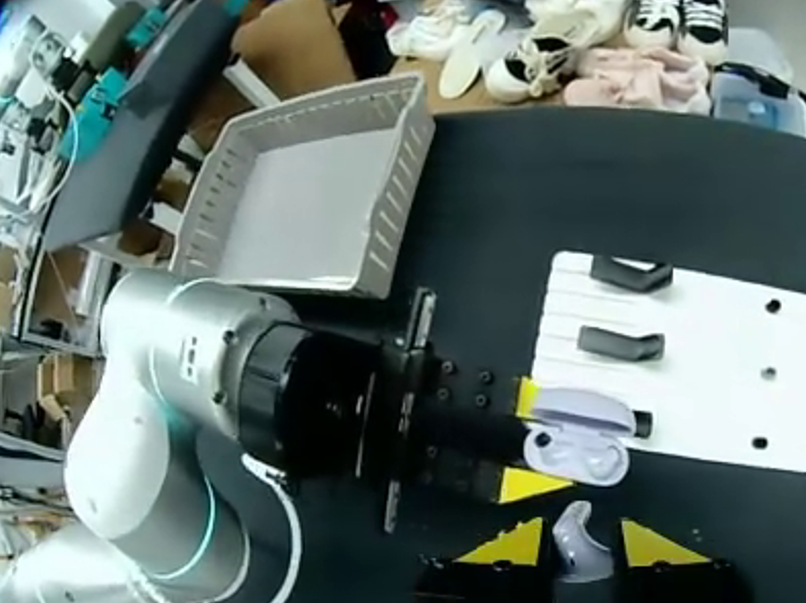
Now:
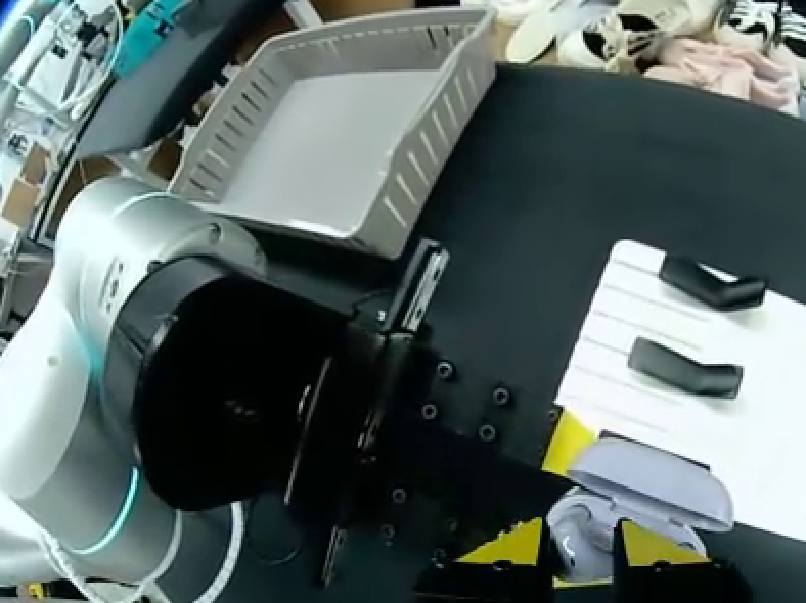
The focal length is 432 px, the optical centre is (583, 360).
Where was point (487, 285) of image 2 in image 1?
[461, 305]
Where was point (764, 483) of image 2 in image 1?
[701, 422]
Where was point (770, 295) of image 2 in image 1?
[680, 273]
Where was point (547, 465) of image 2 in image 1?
[517, 413]
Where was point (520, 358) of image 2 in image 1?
[496, 358]
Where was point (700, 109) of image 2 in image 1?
[611, 125]
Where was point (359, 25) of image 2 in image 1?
[310, 101]
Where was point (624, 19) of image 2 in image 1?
[539, 43]
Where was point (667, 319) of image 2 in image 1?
[603, 307]
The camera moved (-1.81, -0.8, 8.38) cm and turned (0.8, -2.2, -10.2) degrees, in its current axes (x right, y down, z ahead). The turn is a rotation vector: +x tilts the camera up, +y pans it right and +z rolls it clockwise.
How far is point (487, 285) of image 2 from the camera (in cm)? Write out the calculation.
Match in image 1: (461, 305)
Lens distortion: small
With the camera's turn undone = (461, 305) rotated by (-0.8, 2.2, 10.2) degrees = (490, 293)
Disparity in y = 293 − 285 = 8 px, too small to triangulate
Depth by eye ≈ 30.9 cm
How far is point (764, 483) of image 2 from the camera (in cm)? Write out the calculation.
Match in image 1: (701, 422)
Lens distortion: too large to triangulate
Depth by eye ≈ 26.4 cm
